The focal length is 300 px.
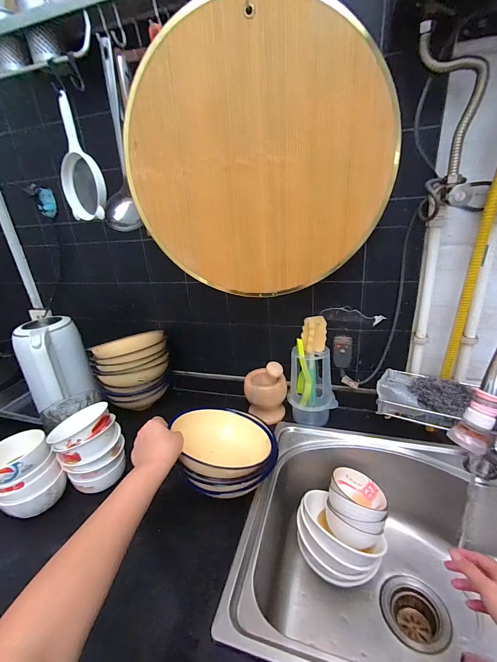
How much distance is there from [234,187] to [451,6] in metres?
0.383

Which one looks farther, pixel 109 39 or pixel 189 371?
pixel 189 371

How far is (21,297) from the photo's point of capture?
1.130 metres

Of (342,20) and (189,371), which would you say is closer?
(342,20)

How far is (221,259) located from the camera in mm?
582

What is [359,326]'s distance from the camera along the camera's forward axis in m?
0.703

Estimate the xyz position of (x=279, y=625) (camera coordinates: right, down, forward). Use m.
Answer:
(0.055, 0.519, 0.532)

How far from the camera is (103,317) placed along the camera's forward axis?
892 mm

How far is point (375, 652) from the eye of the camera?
1.653ft

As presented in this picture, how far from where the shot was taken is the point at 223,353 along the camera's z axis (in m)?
0.852

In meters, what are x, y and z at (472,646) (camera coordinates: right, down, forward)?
(0.364, 0.513, 0.491)

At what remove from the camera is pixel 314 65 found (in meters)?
0.460

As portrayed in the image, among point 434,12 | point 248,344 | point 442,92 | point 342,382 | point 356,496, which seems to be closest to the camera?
point 434,12

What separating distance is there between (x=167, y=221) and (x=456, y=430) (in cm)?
55.4

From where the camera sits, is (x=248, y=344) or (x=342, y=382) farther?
(x=248, y=344)

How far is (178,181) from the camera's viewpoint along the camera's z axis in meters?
0.536

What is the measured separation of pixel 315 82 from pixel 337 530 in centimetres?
78.8

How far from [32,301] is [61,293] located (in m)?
0.147

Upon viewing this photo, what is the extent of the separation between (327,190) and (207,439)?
1.663ft

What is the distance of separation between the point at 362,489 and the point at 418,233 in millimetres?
541

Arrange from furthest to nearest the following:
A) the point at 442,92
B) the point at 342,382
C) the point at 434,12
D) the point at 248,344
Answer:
the point at 248,344 → the point at 342,382 → the point at 442,92 → the point at 434,12

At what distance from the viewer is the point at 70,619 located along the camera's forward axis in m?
0.251

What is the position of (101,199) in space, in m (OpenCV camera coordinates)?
(-0.287, -0.256, 0.589)
